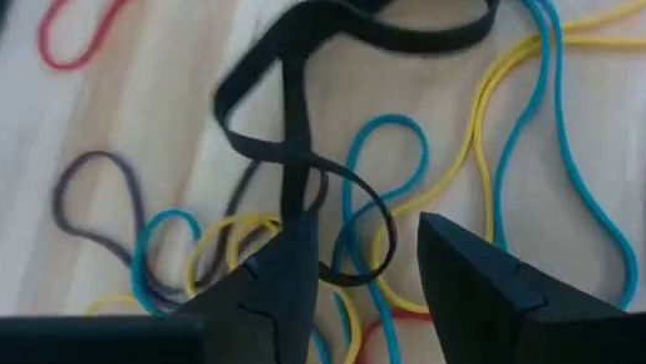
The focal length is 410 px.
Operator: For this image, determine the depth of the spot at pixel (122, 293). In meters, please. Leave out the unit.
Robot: 0.151
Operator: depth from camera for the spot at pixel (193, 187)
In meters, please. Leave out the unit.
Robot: 0.150
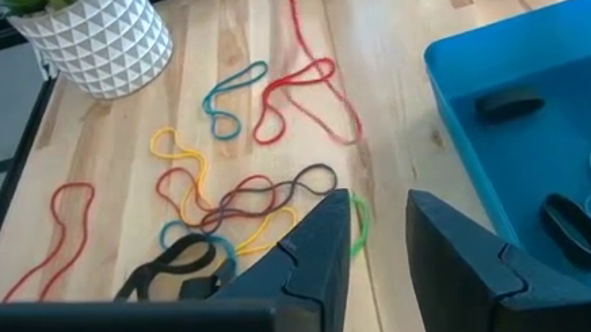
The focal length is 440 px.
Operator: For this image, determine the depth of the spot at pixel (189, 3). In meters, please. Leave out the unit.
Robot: 0.639
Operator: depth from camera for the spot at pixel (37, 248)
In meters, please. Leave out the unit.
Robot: 0.458
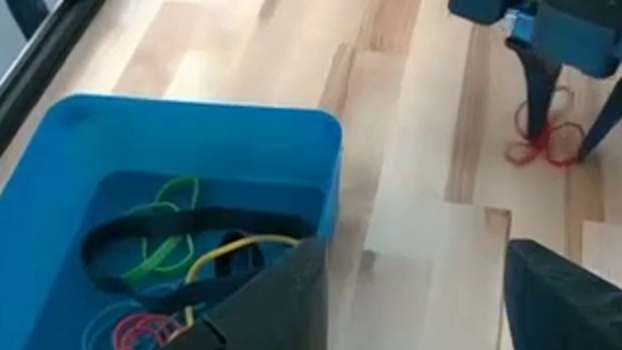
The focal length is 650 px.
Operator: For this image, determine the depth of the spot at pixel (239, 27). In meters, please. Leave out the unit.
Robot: 0.535
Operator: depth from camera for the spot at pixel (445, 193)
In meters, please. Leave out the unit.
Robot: 0.419
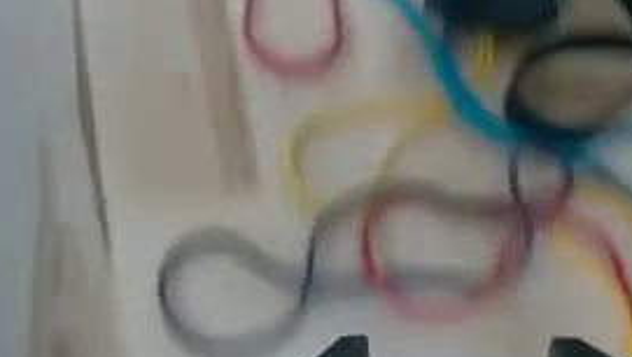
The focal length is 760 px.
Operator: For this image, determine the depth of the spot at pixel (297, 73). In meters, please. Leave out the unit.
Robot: 0.239
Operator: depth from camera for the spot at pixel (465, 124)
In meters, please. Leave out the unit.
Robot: 0.238
